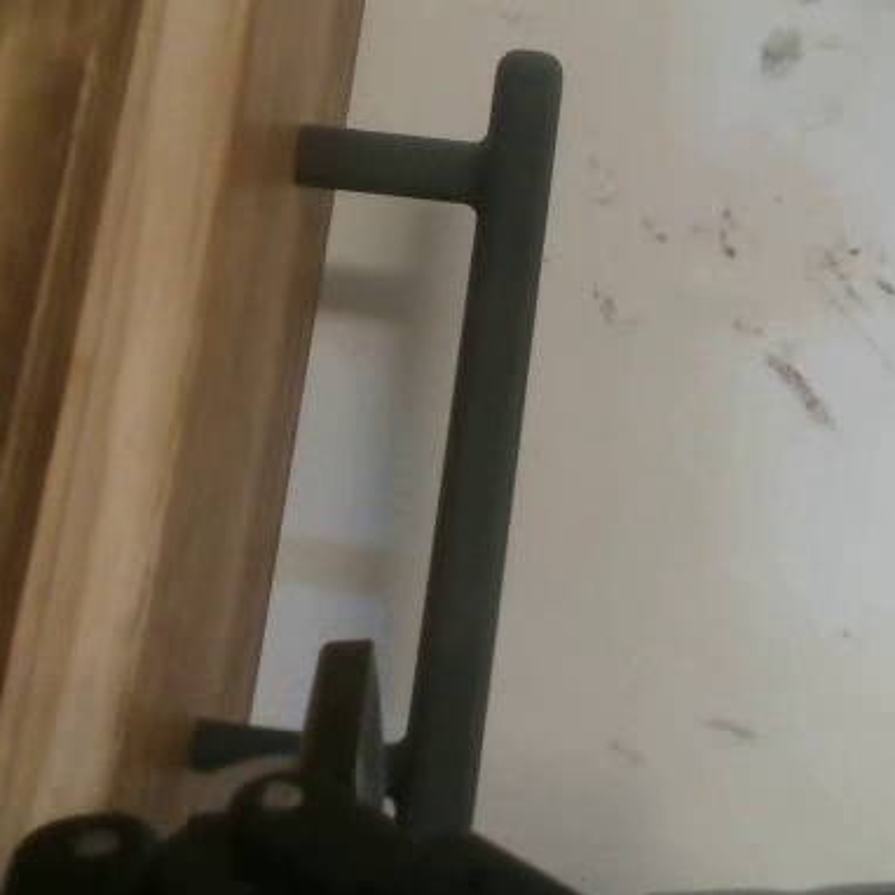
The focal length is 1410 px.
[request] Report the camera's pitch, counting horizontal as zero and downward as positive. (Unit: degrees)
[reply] about 75°
